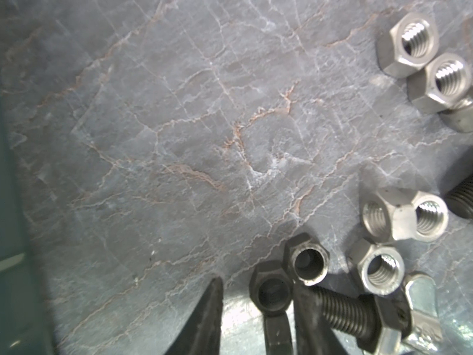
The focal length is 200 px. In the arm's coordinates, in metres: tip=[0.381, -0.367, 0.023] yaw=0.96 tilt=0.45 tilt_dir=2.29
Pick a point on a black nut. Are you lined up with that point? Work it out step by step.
Black nut: pixel (272, 293)
Spot straight below the gripper: (256, 287)
Error right in the image ≈ 0.007 m
Error up in the image ≈ -0.003 m
Image right, in the arm's axes = (cos(yaw), sin(yaw)) = (cos(0.96), sin(0.96)) = (0.574, 0.819)
Image up, in the arm's axes = (-sin(yaw), cos(yaw)) = (-0.819, 0.574)
Move = error right · image right + error up · image up = 0.007 · (0.574, 0.819) + (-0.003) · (-0.819, 0.574) = (0.006, 0.004) m
Target = tip + move = (0.381, -0.367) + (0.006, 0.004) = (0.387, -0.363) m
Length of the move = √(0.006² + 0.004²) = 0.007 m
Lined up (within 0.02 m)? 0.007 < 0.02, so yes
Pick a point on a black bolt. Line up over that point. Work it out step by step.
Black bolt: pixel (342, 310)
Spot straight below the gripper: (256, 287)
Error right in the image ≈ 0.040 m
Error up in the image ≈ -0.010 m
Image right, in the arm's axes = (cos(yaw), sin(yaw)) = (cos(0.96), sin(0.96)) = (0.574, 0.819)
Image up, in the arm's axes = (-sin(yaw), cos(yaw)) = (-0.819, 0.574)
Move = error right · image right + error up · image up = 0.040 · (0.574, 0.819) + (-0.010) · (-0.819, 0.574) = (0.031, 0.027) m
Target = tip + move = (0.381, -0.367) + (0.031, 0.027) = (0.412, -0.340) m
Length of the move = √(0.031² + 0.027²) = 0.041 m
Already lined up (within 0.02 m)? 0.041 ≥ 0.02, so no
